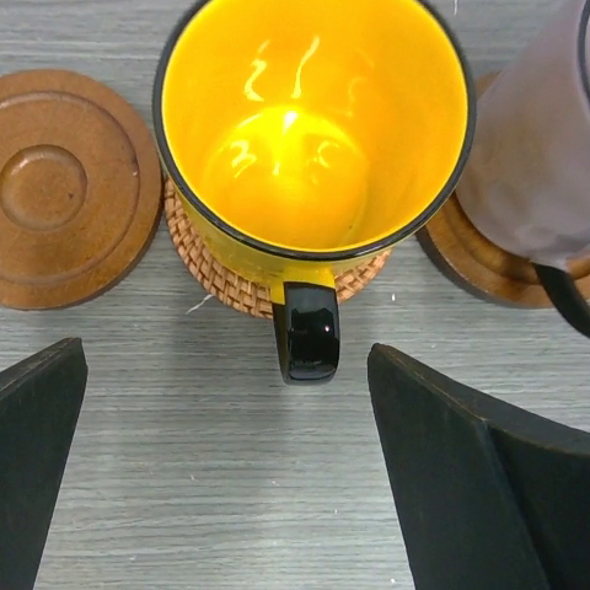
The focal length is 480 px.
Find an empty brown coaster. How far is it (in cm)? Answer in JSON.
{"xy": [39, 184], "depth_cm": 21.7}
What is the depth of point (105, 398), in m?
0.21
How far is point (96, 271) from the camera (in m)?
0.21
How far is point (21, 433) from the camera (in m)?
0.10
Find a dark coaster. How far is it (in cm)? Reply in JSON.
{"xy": [478, 259], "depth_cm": 20.7}
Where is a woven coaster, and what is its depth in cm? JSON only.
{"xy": [214, 279], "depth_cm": 21.3}
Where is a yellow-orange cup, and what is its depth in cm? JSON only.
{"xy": [312, 124], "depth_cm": 19.5}
